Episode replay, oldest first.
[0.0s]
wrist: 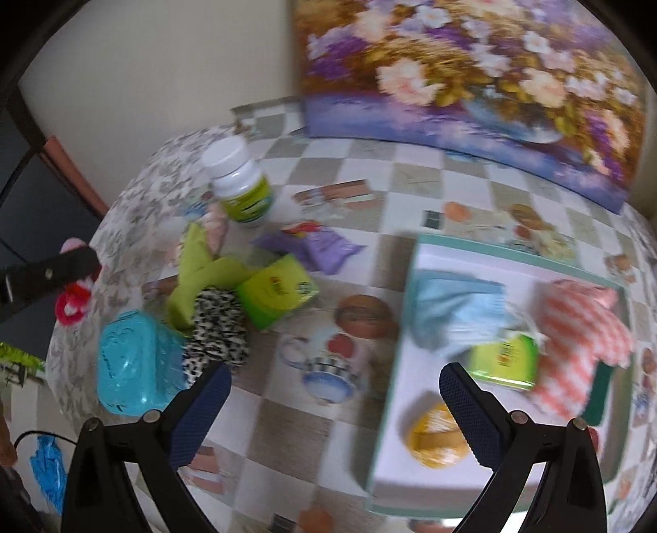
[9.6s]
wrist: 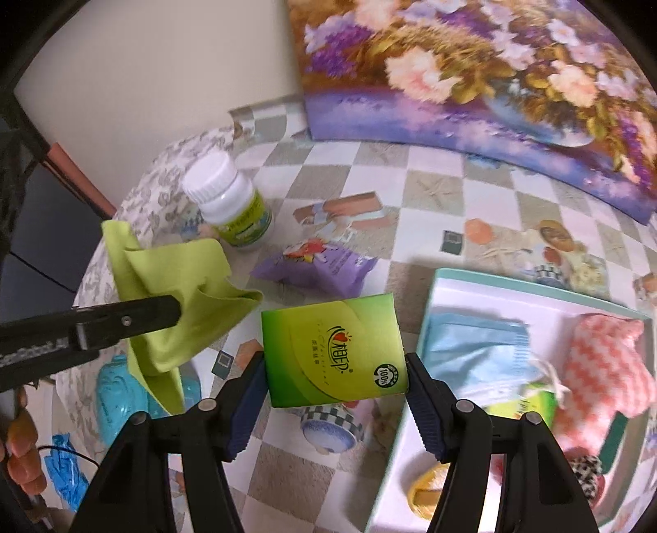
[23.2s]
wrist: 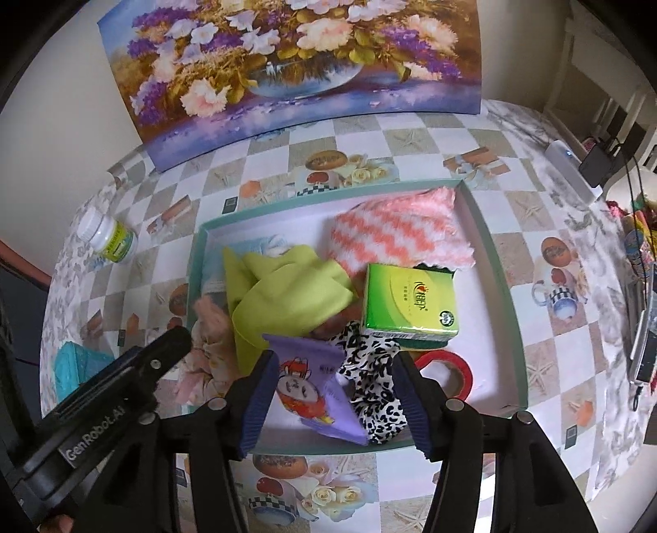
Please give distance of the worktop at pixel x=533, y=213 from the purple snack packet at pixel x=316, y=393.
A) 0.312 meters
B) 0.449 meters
A) 0.312 meters
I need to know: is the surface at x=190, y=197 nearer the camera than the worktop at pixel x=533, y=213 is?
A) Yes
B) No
B) No
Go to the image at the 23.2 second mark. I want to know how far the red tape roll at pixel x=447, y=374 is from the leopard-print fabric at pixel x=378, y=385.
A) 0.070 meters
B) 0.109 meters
A) 0.070 meters
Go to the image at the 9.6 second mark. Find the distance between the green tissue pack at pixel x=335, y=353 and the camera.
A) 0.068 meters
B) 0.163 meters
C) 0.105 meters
C) 0.105 meters
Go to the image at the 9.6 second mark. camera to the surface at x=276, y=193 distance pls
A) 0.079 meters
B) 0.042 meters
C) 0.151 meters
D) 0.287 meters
D) 0.287 meters
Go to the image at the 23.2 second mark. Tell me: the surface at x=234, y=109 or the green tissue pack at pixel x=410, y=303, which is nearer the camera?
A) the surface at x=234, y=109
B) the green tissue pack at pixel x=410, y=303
B) the green tissue pack at pixel x=410, y=303
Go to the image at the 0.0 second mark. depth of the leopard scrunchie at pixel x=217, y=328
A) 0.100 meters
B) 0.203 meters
B) 0.203 meters
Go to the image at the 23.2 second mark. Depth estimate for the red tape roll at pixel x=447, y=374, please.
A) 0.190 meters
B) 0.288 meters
A) 0.190 meters
